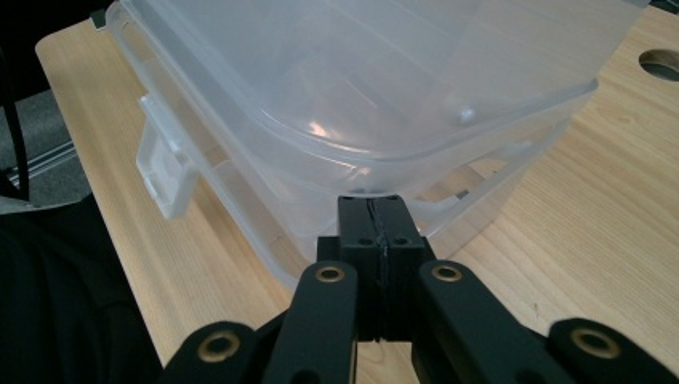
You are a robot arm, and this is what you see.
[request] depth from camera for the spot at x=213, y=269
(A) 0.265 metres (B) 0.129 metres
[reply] (A) 0.265 metres
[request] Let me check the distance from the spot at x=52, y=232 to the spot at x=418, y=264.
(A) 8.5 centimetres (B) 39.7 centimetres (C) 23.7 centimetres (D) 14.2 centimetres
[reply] (B) 39.7 centimetres
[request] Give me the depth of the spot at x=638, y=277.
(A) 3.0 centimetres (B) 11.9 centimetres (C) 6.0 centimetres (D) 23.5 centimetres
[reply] (D) 23.5 centimetres
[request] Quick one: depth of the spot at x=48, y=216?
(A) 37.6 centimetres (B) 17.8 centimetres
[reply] (A) 37.6 centimetres
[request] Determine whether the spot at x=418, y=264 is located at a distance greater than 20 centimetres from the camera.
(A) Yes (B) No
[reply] (B) No
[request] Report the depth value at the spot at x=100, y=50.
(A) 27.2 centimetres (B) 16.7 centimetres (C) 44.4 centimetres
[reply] (C) 44.4 centimetres
